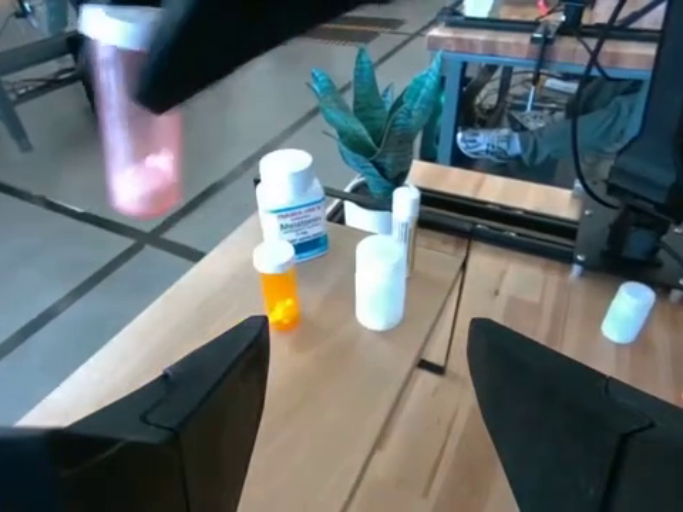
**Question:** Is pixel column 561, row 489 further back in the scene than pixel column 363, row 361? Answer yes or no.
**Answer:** no

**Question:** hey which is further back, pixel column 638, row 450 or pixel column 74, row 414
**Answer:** Pixel column 74, row 414, I'd say.

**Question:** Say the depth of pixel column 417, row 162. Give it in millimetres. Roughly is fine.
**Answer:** Somewhere near 813 millimeters.

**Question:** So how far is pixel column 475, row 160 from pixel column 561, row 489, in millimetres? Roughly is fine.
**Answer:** I'd say 2014 millimeters.

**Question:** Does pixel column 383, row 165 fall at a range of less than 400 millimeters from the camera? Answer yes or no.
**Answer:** no

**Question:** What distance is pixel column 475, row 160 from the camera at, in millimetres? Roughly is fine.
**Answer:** It's roughly 1963 millimeters from the lens.

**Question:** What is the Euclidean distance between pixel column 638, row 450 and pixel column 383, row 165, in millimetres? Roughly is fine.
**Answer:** Roughly 490 millimeters in a straight line.

